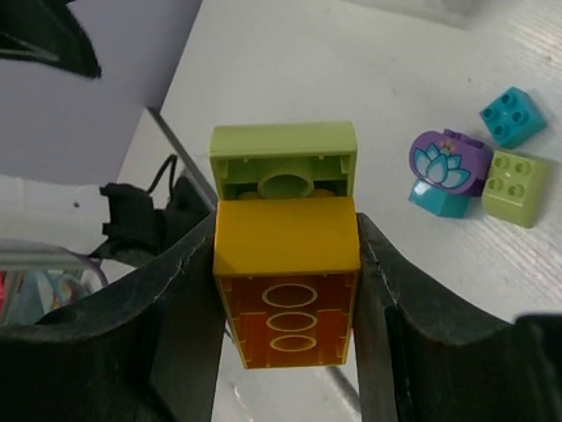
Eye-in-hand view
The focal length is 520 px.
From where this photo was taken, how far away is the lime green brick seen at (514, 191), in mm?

roughly 350 millimeters

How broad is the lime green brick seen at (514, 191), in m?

roughly 0.037 meters

